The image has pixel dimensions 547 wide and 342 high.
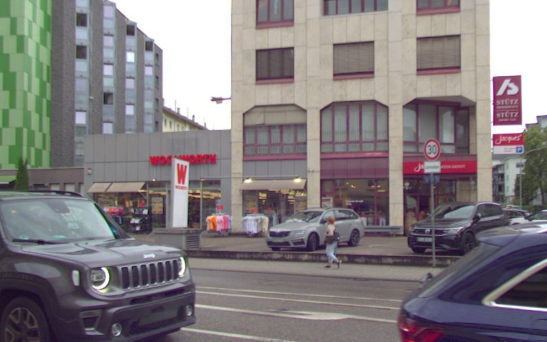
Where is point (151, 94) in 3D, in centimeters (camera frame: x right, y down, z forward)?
(-1355, -820, 6194)

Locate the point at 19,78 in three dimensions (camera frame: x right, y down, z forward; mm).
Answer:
(-18350, -6462, 40445)

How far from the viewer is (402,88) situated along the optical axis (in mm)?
28284

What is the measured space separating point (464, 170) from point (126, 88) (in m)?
42.1

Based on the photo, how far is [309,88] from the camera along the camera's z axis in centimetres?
2949

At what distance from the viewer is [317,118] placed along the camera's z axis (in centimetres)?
2924

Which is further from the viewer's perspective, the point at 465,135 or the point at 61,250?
the point at 465,135

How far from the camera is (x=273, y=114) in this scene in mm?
30076

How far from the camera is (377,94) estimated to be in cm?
2858

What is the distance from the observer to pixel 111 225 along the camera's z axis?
6.53 meters

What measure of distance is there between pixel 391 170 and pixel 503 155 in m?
5.43

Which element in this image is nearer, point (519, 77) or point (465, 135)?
point (519, 77)

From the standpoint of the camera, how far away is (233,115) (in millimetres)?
30421

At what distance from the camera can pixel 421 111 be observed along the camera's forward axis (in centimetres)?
2969

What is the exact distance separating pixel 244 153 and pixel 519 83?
14428 mm

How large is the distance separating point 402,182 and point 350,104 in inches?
188

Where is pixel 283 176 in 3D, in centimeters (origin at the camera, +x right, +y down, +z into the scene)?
(55, 30, 2946)

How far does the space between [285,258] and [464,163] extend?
1350 cm

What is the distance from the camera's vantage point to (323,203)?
95.4 feet

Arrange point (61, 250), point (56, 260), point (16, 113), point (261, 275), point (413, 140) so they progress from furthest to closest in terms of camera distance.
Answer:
point (16, 113) → point (413, 140) → point (261, 275) → point (61, 250) → point (56, 260)

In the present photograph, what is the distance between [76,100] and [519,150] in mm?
34392

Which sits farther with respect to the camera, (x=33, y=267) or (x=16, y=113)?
(x=16, y=113)

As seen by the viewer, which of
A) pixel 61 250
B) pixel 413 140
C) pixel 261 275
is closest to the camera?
pixel 61 250
